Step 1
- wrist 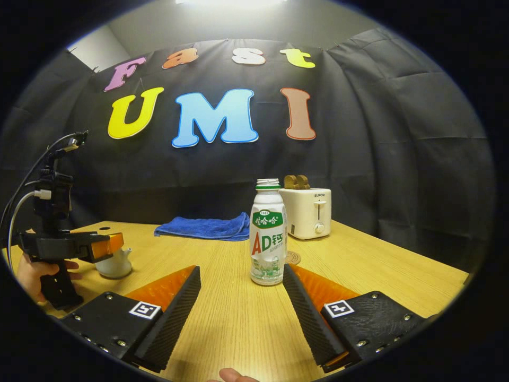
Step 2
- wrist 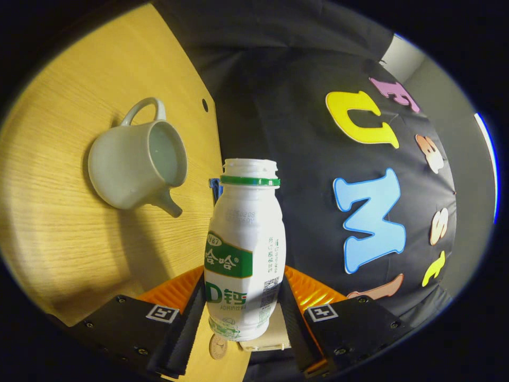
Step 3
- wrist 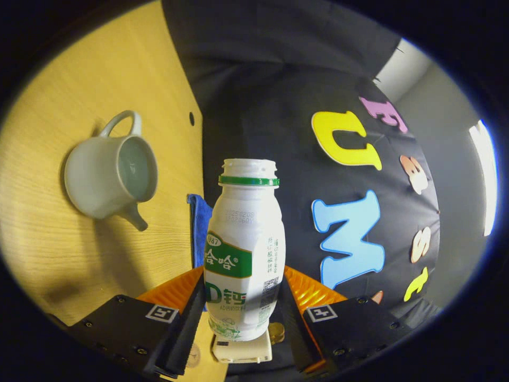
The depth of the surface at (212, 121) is 59.4 centimetres.
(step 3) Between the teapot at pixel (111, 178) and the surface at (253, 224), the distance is 8.9 centimetres.
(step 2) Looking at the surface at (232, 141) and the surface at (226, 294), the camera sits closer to the surface at (226, 294).
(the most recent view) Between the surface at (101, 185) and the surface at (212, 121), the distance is 60.6 centimetres.
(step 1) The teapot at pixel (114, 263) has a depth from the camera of 20.0 centimetres.
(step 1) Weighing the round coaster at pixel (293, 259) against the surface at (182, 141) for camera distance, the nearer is the round coaster at pixel (293, 259).
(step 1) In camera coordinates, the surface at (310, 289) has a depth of 9.8 centimetres.
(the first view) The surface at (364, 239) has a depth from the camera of 41.9 centimetres.
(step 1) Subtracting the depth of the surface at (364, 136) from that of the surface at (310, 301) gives -58.1 centimetres.
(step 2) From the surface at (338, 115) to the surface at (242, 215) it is 61.8 centimetres.
